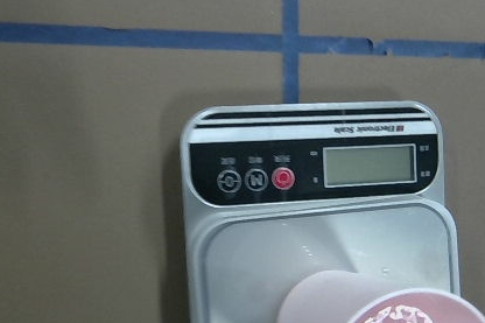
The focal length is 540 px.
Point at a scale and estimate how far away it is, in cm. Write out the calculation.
Pixel: (302, 189)
Opposite edges: (189, 277), (458, 261)
Size in the image = √((458 - 189)² + (277 - 261)²) = 269 px
True size ≈ 15.1 cm
Depth = focal length × true size / size in the image = 540 × 15.1 / 269 = 30.3 cm
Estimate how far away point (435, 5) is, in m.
0.33
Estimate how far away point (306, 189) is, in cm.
28.9
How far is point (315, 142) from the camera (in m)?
0.29
